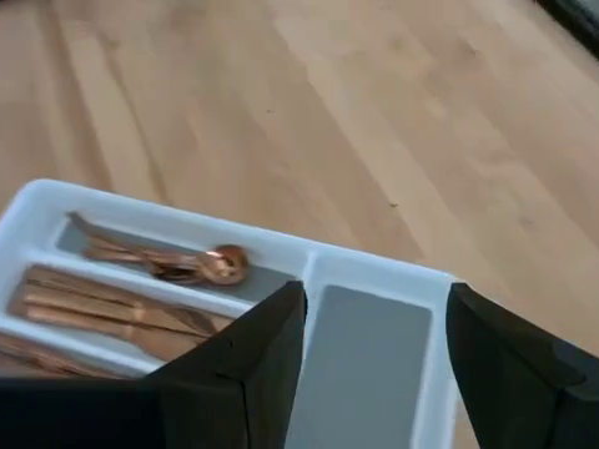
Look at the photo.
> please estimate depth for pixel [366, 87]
44.3 centimeters
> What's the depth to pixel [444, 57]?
45.0 centimeters
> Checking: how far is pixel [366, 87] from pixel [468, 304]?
39.7 centimeters
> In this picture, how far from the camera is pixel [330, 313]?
34.0 centimeters
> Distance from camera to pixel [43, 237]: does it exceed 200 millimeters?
yes
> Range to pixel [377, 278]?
33.1 centimeters
